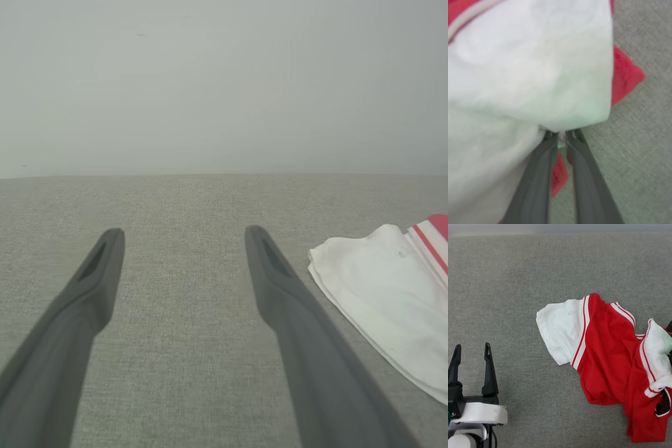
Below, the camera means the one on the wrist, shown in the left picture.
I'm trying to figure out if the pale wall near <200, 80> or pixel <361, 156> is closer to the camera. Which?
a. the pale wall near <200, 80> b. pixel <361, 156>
a

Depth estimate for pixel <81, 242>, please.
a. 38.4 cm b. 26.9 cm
b

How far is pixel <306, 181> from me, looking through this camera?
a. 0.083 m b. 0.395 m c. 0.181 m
b

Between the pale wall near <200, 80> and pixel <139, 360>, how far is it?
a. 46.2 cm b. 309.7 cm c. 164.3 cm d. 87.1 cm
a

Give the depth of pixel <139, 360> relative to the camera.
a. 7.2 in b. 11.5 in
a

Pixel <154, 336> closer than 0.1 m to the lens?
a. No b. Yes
a

